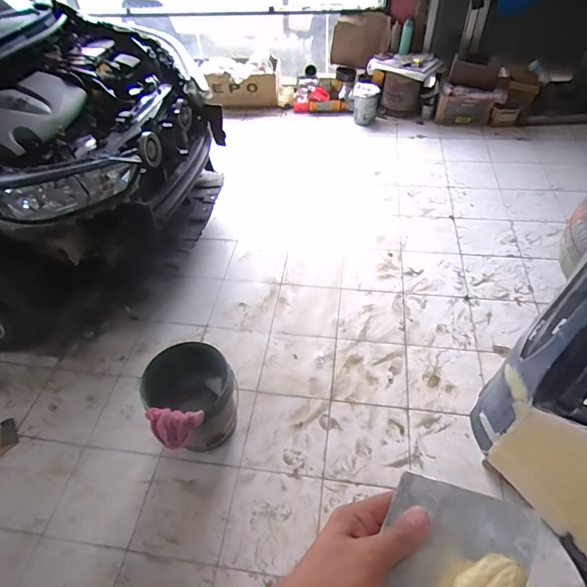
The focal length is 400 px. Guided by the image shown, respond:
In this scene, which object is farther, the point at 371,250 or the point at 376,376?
the point at 371,250

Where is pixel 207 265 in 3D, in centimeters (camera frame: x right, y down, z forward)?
(-43.3, -14.1, 204.1)

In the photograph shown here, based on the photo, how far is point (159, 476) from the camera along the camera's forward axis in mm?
1379

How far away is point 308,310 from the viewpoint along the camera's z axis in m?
1.900

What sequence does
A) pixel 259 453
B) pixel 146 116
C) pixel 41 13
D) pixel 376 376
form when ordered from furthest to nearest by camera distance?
pixel 41 13
pixel 146 116
pixel 376 376
pixel 259 453

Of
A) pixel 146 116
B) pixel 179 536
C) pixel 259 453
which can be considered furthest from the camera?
pixel 146 116

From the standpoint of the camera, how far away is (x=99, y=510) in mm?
1325

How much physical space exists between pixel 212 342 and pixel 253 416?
41.5cm

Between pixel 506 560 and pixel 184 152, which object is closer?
pixel 506 560

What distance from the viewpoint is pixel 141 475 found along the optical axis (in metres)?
1.384

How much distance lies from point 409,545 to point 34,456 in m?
1.577

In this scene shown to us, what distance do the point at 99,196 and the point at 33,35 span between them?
3.696ft

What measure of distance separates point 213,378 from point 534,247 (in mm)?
1739

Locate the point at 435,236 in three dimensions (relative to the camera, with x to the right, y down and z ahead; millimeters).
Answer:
(763, -307, 2173)

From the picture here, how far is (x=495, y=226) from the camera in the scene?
221.5 cm

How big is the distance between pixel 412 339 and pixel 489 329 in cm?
34.9

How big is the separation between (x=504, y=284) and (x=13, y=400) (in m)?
2.168

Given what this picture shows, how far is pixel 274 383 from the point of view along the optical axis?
5.403 ft

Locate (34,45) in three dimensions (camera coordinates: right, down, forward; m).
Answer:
(-1.283, -1.227, 2.006)

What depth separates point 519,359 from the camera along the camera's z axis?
27.81 inches

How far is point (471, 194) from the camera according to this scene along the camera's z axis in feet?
7.935

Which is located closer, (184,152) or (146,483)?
(146,483)

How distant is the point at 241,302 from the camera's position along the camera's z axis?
1.919 metres
